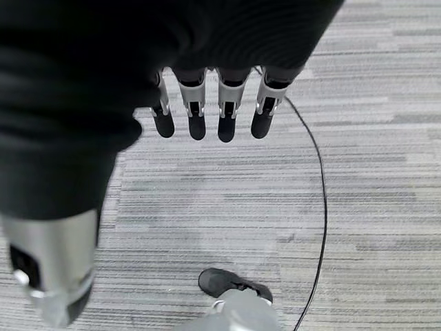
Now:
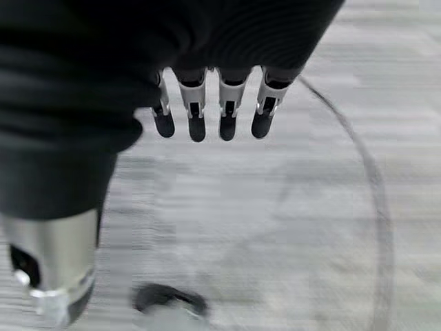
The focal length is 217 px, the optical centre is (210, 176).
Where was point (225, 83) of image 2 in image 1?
on the gripper
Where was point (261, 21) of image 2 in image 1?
on the gripper
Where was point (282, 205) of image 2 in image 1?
[223, 176]
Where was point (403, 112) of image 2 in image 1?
[341, 81]
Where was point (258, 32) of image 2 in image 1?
on the gripper
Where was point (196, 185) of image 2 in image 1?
[147, 164]
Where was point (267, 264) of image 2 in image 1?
[208, 228]
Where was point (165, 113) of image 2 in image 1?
on the gripper
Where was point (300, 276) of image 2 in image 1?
[237, 236]
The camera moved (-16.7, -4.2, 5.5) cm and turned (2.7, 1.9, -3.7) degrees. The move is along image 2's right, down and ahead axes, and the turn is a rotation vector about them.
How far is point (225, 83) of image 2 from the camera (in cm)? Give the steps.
Match in image 1: it moves with the camera, so can't triangulate
Depth: about 13.9 cm
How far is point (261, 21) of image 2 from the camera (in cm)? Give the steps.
Match in image 1: it moves with the camera, so can't triangulate
Depth: about 6.5 cm
